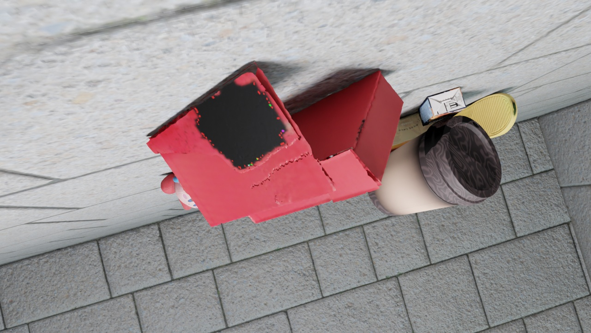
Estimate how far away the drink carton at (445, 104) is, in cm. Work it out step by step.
Opposite edges: (419, 113), (462, 97)
Real size ≈ 9.0 cm
Apparent size = √((462 - 419)² + (113 - 97)²) = 46 px
Focal length ≈ 420 px
Distance = focal length · real size / apparent size = 420 · 9.0 / 46 = 82.2 cm
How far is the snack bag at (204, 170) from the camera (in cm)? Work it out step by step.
Opposite edges: (169, 178), (242, 178)
Real size ≈ 11.4 cm
Apparent size = 242 - 169 = 73 px
Distance = focal length · real size / apparent size = 420 · 11.4 / 73 = 65.6 cm
